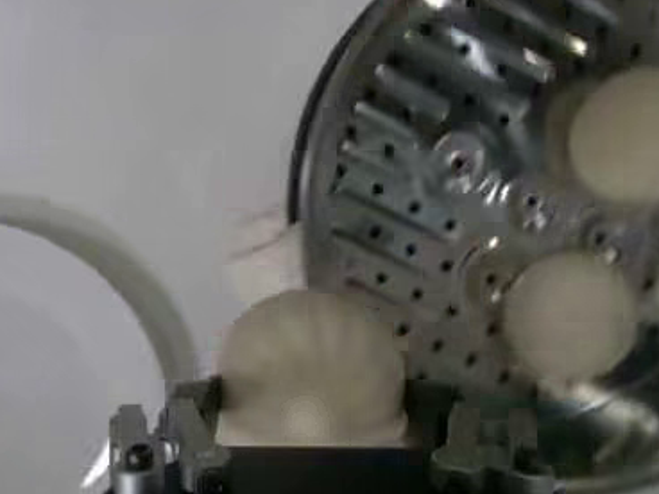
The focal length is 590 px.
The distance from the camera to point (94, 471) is 49.6 centimeters.
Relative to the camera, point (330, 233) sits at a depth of 34.9 centimeters.
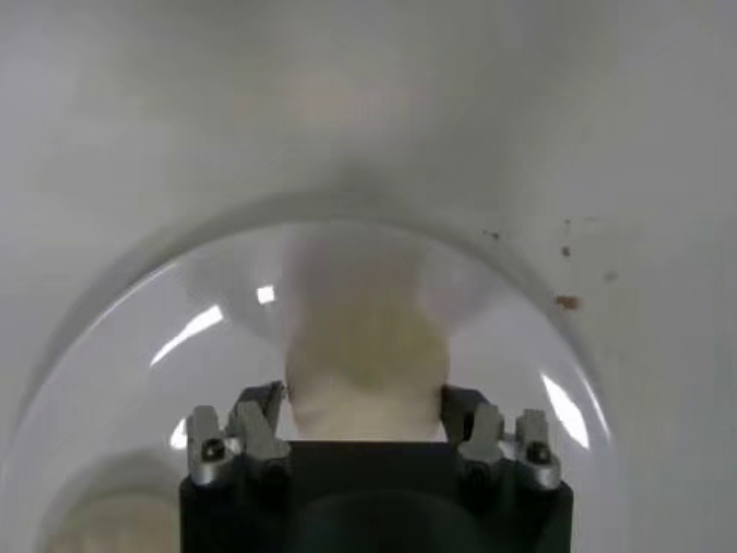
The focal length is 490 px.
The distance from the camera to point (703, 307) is 31.2 centimeters.
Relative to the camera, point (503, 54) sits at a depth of 29.9 centimeters.
